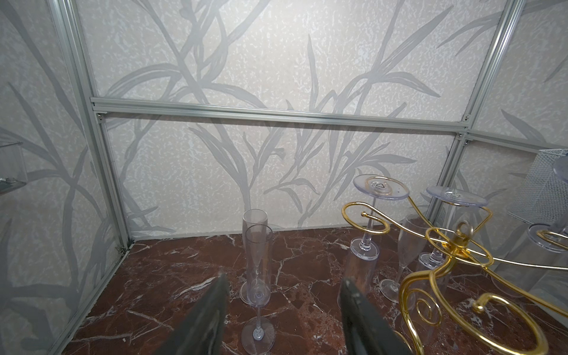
range to the spot at column 331, row 267	0.60m
range to the spot at column 310, row 188	0.74m
3D distance between the spot at column 192, row 221 and the spot at column 310, row 188	0.44m
camera-nearest of the spot at column 56, row 160 and the spot at column 209, row 172	The spot at column 56, row 160
lens-to-spot at column 192, row 221 distance	0.69m
the spot at column 476, row 23 depth from viewpoint	0.64m
the spot at column 240, row 133 observed depth	0.62m
